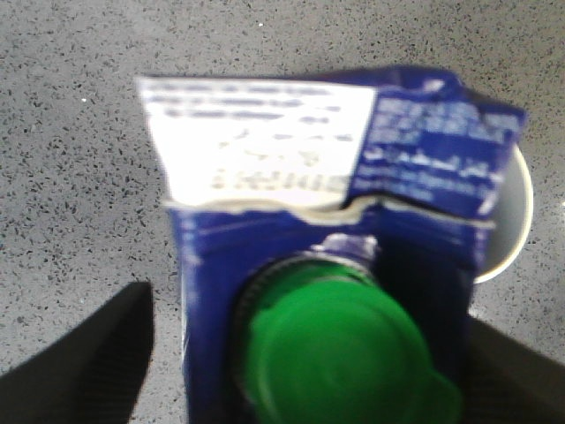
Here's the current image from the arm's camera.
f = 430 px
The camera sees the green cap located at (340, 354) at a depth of 2.9 inches.
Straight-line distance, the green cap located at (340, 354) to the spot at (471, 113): 2.1 inches.
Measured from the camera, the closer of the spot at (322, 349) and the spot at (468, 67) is the spot at (322, 349).
